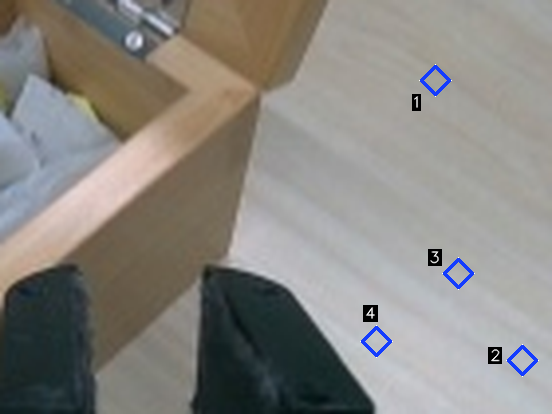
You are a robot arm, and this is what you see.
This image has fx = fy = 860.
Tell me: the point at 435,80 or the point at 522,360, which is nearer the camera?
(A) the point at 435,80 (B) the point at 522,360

B

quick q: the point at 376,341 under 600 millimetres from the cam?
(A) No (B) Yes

B

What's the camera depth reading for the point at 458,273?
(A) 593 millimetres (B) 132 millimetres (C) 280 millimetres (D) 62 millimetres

C

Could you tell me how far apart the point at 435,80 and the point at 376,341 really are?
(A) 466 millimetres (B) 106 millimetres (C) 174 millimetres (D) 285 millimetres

B

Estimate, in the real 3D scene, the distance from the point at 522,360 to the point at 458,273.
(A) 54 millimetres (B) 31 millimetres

B

